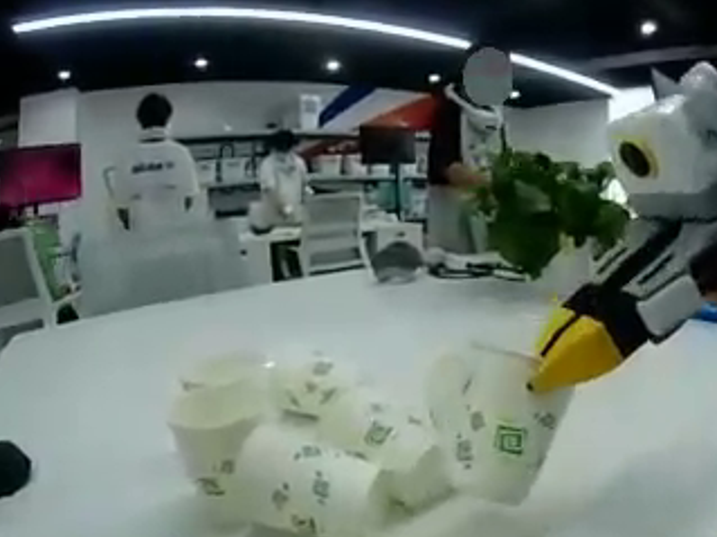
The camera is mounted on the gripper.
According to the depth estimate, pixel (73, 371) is 647mm from the camera.
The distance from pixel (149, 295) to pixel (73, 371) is 473mm.
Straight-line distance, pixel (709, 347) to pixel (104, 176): 5273mm.
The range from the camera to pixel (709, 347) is 540mm.
